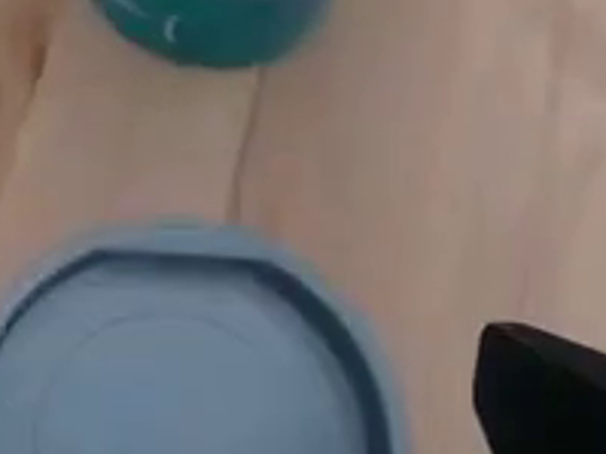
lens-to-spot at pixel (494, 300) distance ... 226 millimeters
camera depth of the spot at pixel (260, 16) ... 205 millimeters
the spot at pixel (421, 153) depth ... 232 millimeters
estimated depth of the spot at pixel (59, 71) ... 209 millimeters
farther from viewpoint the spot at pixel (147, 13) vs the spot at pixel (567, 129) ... the spot at pixel (567, 129)
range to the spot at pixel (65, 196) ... 200 millimeters
